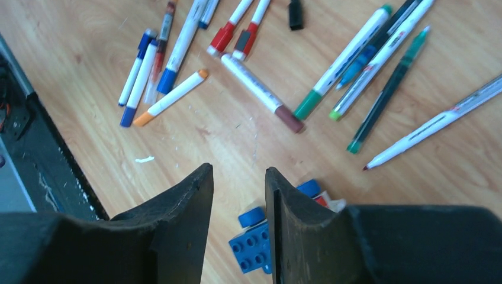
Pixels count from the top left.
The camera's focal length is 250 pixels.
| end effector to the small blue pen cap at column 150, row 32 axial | 22.9 centimeters |
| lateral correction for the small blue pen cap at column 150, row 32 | Left |
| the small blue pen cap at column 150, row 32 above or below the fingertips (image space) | Above |
